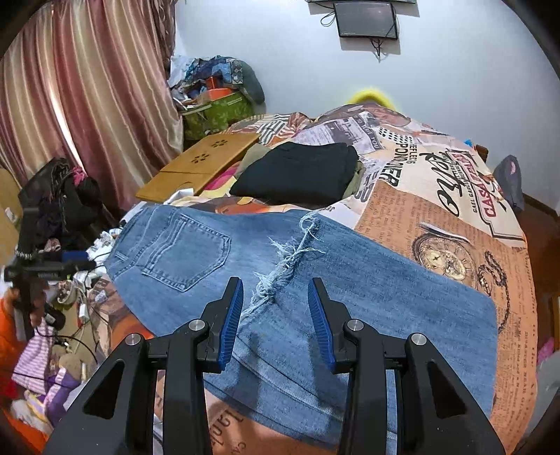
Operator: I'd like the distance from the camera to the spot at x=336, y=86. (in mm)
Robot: About 1277 millimeters
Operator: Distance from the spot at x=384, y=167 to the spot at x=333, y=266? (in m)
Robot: About 0.345 meters
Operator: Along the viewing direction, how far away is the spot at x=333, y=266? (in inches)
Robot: About 7.3 inches
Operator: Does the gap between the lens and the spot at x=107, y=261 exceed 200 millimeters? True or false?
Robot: True
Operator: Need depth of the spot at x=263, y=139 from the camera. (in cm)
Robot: About 99.8 centimeters
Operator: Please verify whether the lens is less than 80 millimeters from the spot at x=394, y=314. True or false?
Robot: False
